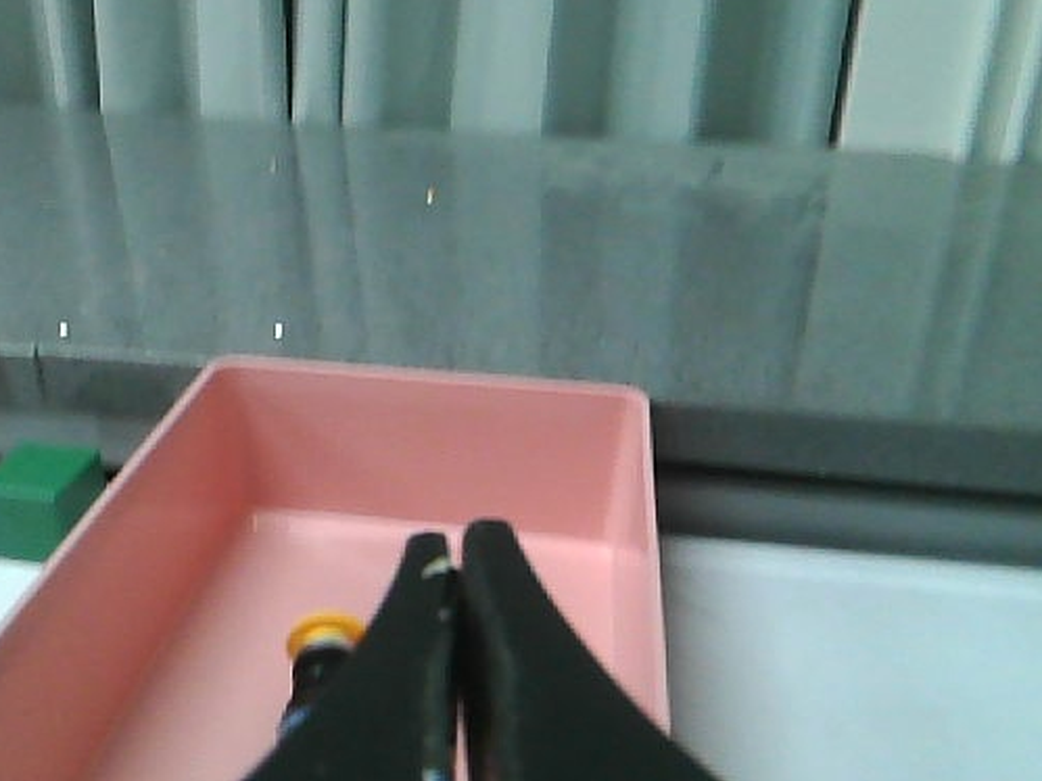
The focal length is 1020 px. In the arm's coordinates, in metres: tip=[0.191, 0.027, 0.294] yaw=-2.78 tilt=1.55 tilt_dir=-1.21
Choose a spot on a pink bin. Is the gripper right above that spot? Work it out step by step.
Pink bin: at (126, 694)
Spot straight below the gripper: below the picture
Error right in the picture ≈ -0.160 m
Error up in the picture ≈ 0.271 m
Picture right, in the arm's axes = (cos(yaw), sin(yaw)) = (cos(-2.78), sin(-2.78)) = (-0.935, -0.354)
Picture up, in the arm's axes = (-sin(yaw), cos(yaw)) = (0.354, -0.935)
Move = error right × picture right + error up × picture up = -0.160 × (-0.935, -0.354) + 0.271 × (0.354, -0.935) = (0.246, -0.197) m
Target = tip + move = (0.191, 0.027) + (0.246, -0.197) = (0.437, -0.170) m
Distance to move = √(0.246² + (-0.197)²) = 0.315 m
Lined up (within 0.02 m)? 0.315 ≥ 0.02, so no
